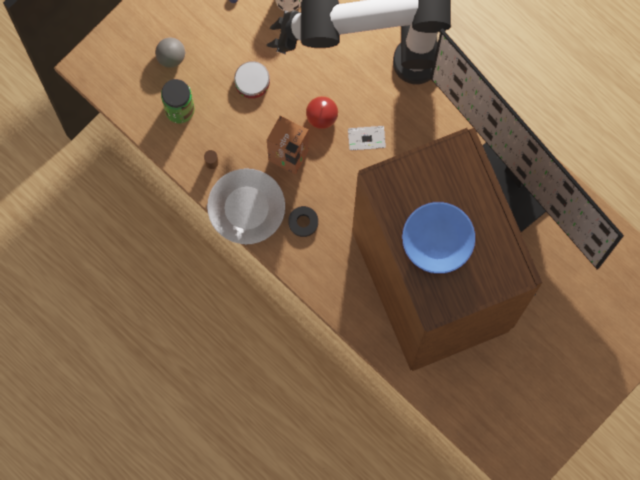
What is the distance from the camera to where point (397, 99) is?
473.6 centimetres

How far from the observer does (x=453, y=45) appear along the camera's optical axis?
14.023 feet

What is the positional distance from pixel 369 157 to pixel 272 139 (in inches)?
11.94

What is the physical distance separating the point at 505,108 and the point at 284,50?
544 millimetres

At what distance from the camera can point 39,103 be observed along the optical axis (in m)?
5.650

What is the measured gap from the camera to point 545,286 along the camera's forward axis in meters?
4.646

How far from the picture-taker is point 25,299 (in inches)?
217.93

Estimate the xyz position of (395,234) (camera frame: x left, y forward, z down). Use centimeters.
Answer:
(-15.5, 406.6, -1.1)

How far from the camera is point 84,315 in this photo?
5527 mm

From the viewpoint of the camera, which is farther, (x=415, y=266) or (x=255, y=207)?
(x=255, y=207)

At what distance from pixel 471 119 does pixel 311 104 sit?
0.385 metres

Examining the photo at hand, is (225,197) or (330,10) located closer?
(330,10)

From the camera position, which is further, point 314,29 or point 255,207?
point 255,207

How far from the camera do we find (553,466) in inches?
179.58

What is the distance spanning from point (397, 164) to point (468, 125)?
0.668m

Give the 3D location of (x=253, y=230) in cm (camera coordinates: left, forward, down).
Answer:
(15.7, 466.3, -2.2)

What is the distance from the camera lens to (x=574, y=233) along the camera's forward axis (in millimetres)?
4494
